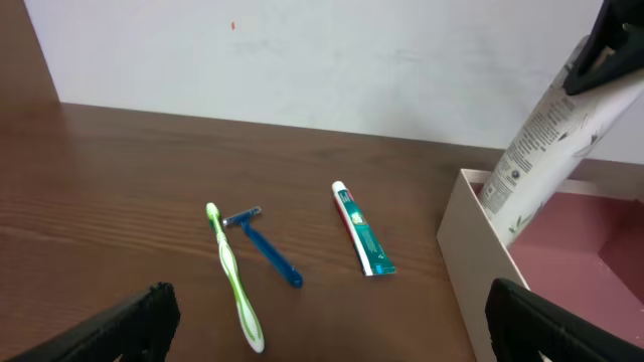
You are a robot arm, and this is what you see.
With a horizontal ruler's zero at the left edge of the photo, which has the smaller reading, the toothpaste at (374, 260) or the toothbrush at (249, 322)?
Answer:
the toothbrush
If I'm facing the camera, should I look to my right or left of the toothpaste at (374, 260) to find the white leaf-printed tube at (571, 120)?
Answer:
left
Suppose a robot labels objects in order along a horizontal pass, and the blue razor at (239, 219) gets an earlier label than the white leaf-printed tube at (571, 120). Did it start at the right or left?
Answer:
left
